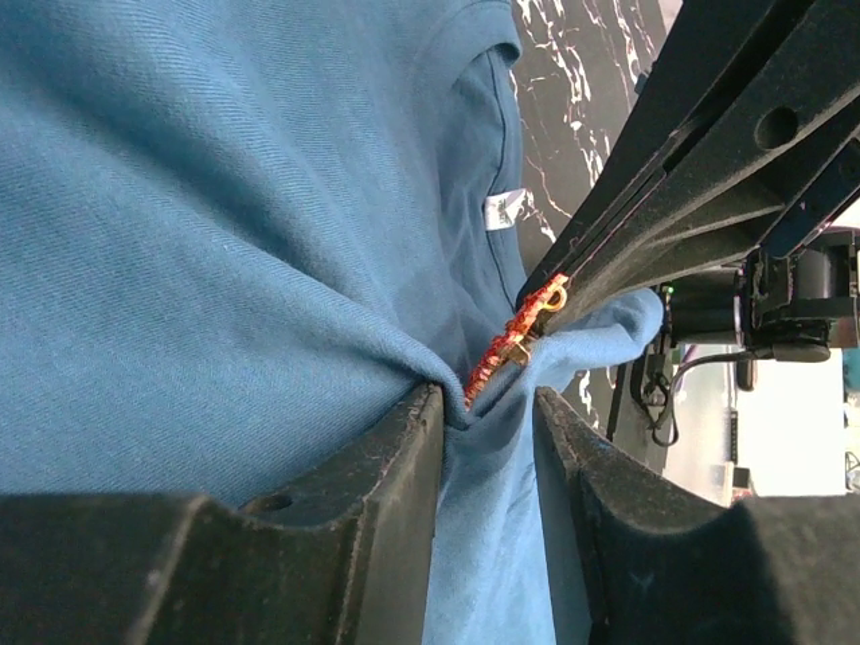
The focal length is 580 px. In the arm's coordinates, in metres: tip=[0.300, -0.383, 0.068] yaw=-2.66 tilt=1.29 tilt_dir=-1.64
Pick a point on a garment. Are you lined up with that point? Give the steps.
Garment: pixel (222, 262)
Going straight down, the gripper lands at: (485, 397)
Error right in the picture ≈ -0.060 m
Error up in the picture ≈ 0.027 m
Picture right, in the arm's axes = (cos(yaw), sin(yaw)) = (cos(-2.66), sin(-2.66)) = (-0.886, -0.463)
Picture up, in the arm's axes = (-sin(yaw), cos(yaw)) = (0.463, -0.886)
Move = error right × picture right + error up × picture up = -0.060 × (-0.886, -0.463) + 0.027 × (0.463, -0.886) = (0.066, 0.004) m
Target = tip + move = (0.300, -0.383) + (0.066, 0.004) = (0.366, -0.379) m
Distance to move = √(0.066² + 0.004²) = 0.066 m
Lined up (within 0.02 m)? 0.066 ≥ 0.02, so no
